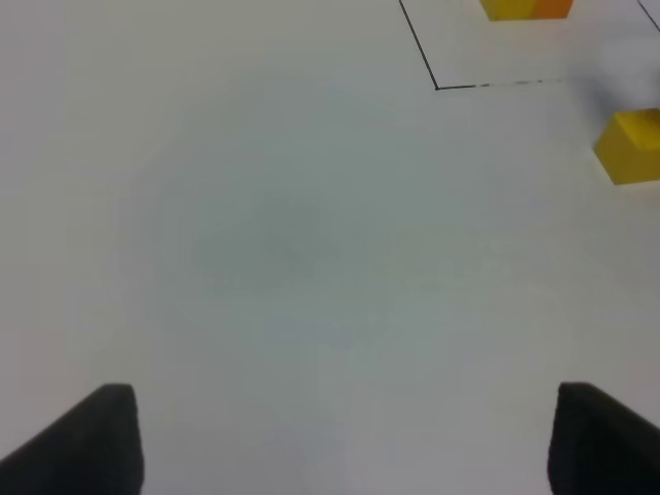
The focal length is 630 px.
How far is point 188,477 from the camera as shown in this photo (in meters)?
0.324

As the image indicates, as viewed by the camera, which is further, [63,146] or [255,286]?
[63,146]

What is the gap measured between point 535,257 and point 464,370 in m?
0.098

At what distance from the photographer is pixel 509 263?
40.8 centimetres

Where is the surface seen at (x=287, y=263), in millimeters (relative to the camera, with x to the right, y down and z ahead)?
(-27, 13, 404)

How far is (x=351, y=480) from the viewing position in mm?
327

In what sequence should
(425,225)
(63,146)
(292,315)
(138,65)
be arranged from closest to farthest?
(292,315), (425,225), (63,146), (138,65)

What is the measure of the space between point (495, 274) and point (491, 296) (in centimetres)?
1.7

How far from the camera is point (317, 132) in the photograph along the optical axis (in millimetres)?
474

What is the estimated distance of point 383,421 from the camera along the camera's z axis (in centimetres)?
34.5

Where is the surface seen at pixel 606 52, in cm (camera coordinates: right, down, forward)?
(23.7, -16.4, 54.0)

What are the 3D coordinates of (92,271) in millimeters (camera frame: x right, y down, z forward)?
(-149, 18, 398)

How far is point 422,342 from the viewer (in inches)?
14.71

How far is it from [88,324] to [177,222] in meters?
0.088

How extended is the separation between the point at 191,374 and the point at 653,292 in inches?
11.32

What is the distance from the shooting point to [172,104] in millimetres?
489

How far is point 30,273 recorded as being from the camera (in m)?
0.396

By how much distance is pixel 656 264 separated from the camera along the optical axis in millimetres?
410

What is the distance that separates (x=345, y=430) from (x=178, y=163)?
227 millimetres

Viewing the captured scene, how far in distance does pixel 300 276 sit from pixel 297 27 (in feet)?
0.846

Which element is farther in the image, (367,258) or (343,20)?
(343,20)

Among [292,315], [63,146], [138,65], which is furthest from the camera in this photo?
[138,65]

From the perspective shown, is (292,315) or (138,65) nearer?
(292,315)
